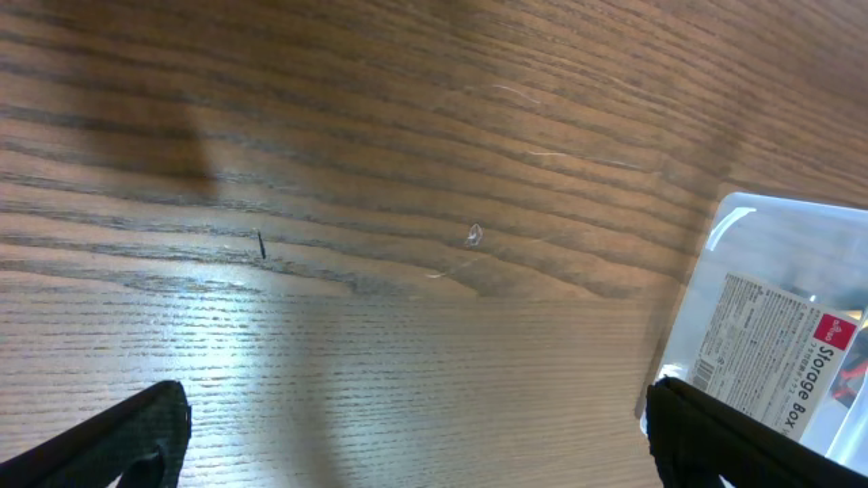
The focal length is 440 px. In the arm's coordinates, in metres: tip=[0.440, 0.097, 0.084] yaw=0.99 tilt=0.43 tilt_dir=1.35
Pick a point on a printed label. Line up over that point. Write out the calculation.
Printed label: pixel (776, 343)
Spot straight below the gripper: (342, 262)
Offset right in the image ≈ 0.191 m
Offset up in the image ≈ -0.045 m
Image right, in the arm's axes = (cos(yaw), sin(yaw)) = (cos(0.99), sin(0.99)) = (0.549, 0.836)
Image up, in the arm's axes = (-sin(yaw), cos(yaw)) = (-0.836, 0.549)
Move = offset right × image right + offset up × image up = 0.191 × (0.549, 0.836) + (-0.045) × (-0.836, 0.549) = (0.142, 0.135) m
Goal = tip + move = (0.440, 0.097) + (0.142, 0.135) = (0.582, 0.232) m
Distance to move = √(0.142² + 0.135²) = 0.196 m
Lined up to begin with (within 0.02 m)? 0.196 ≥ 0.02, so no
